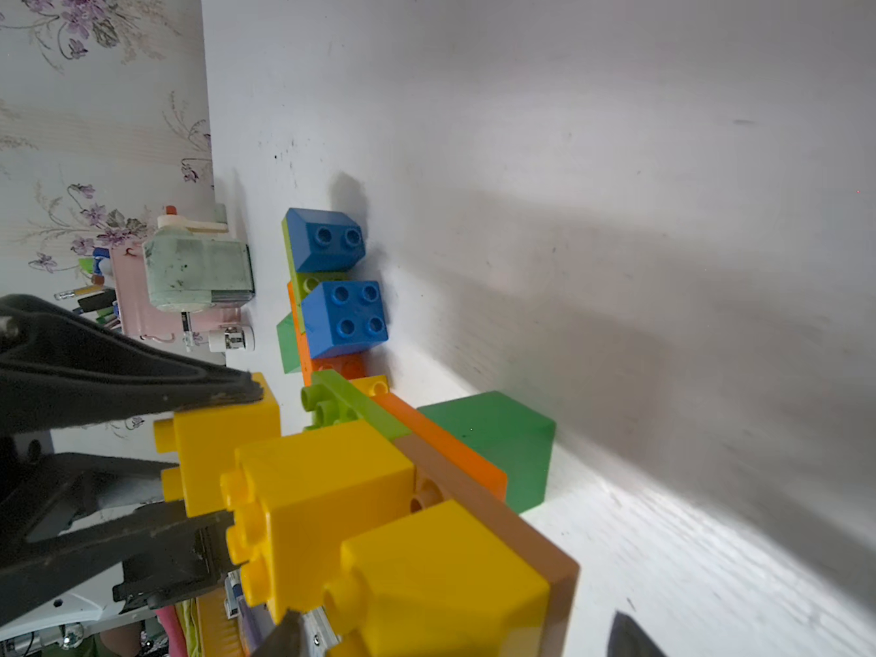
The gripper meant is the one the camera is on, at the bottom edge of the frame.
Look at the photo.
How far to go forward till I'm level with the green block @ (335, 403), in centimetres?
Approximately 6.6cm.

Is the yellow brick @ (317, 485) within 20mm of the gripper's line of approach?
Nope.

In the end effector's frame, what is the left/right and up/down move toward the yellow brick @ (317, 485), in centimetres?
Left 3.0cm, up 2.5cm.

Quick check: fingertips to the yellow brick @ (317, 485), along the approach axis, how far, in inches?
Approximately 0.7in.

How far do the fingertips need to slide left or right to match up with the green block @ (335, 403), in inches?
Left 1.5in.

